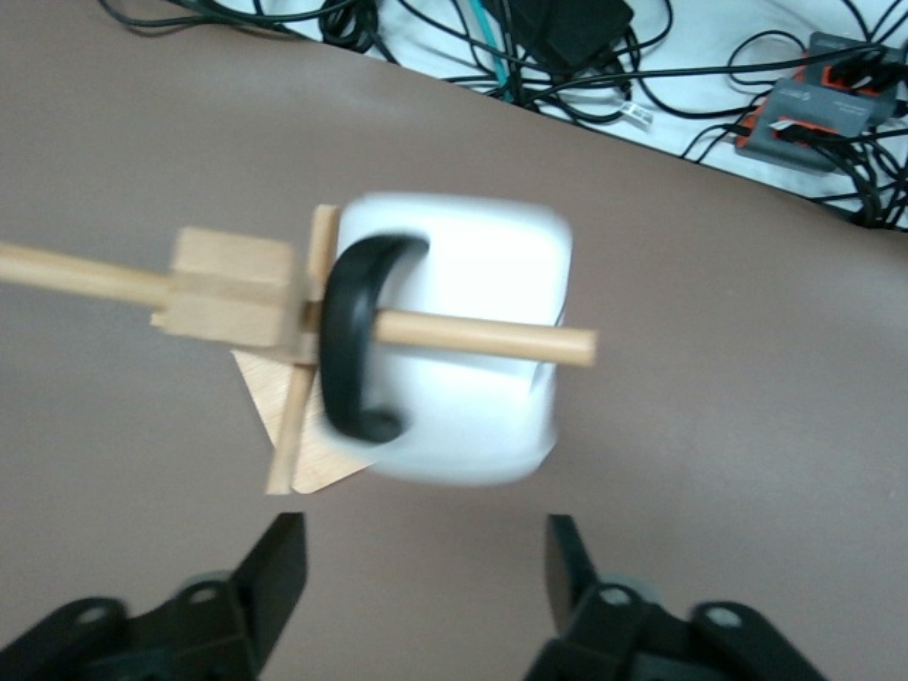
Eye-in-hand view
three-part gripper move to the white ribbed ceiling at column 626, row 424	Not found.
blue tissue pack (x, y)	No blue tissue pack visible.
